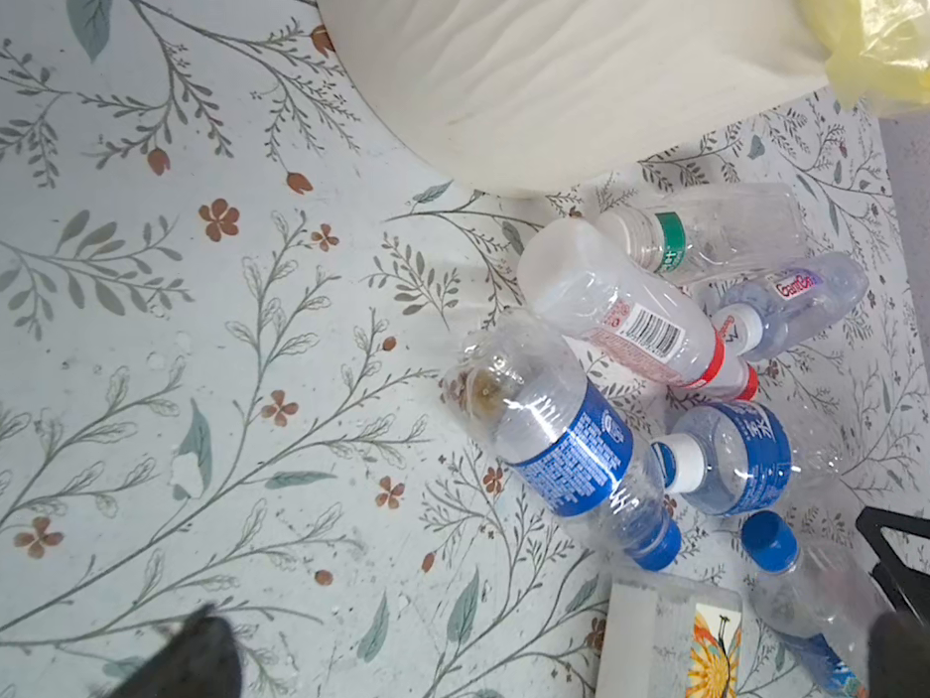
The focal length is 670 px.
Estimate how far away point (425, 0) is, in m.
0.278
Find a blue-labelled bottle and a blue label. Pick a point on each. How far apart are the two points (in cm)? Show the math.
Blue-labelled bottle: at (522, 398), depth ≈ 31.8 cm
Blue label: at (575, 473), depth ≈ 31.9 cm
Offset across the image ≈ 4.2 cm
Depth offset = 31.9 - 31.8 = 0.1 cm
Straight-line distance = sqrt(offset across the image^2 + depth offset^2) = sqrt(4.2^2 + 0.1^2) = 4.2 cm
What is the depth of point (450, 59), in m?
0.289
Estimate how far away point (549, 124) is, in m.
0.302
